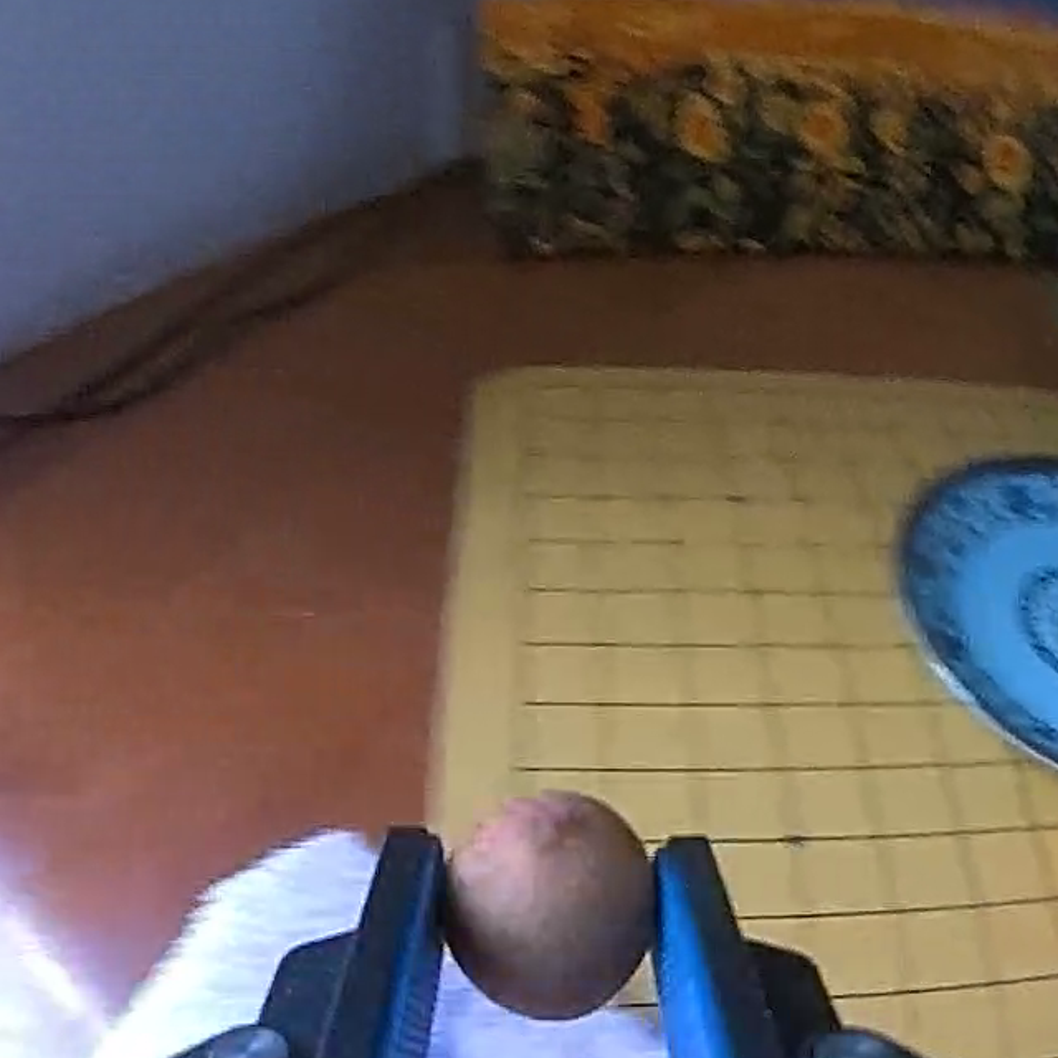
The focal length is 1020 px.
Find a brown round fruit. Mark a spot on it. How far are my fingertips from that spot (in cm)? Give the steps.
Where the fingertips would meet: at (533, 865), depth ≈ 13.1 cm
Brown round fruit: at (546, 931), depth ≈ 10.6 cm
Forward = object depth − fingertip depth = 10.6 − 13.1 = -2.5 cm
Right of the fingertips ≈ 0.1 cm
Down from the fingertips ≈ 0.1 cm
Total distance = √(forward² + right² + down²) = √((-2.5)² + 0.1² + 0.1²) = 2.5 cm
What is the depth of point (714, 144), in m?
0.45
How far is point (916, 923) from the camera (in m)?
0.23
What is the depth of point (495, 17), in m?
0.42
